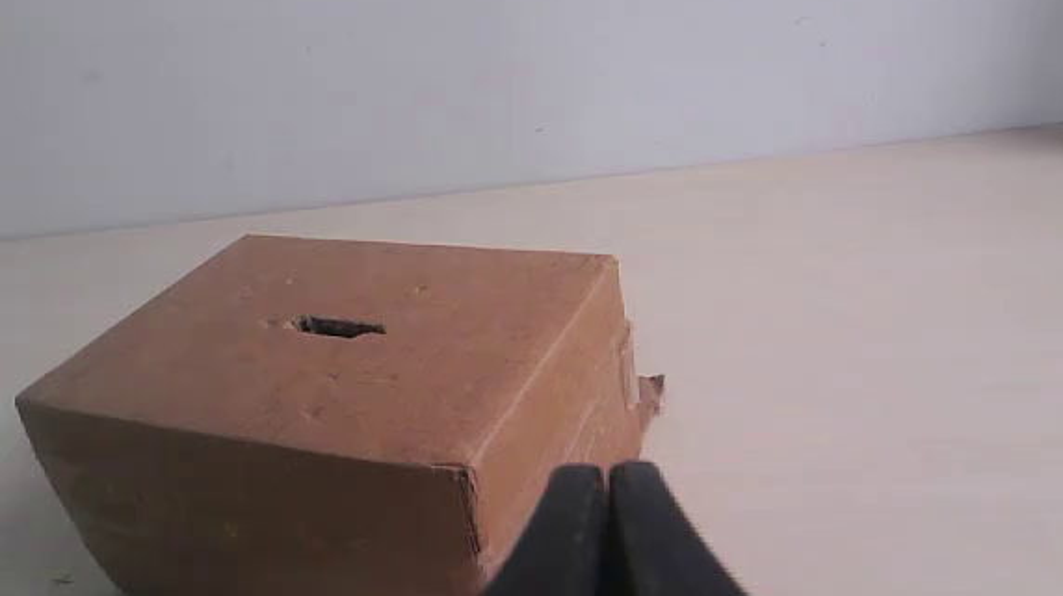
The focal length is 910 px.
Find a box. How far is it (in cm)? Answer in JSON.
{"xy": [337, 427], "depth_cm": 30.4}
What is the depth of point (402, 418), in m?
0.303
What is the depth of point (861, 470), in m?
0.400
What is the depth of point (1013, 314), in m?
0.481
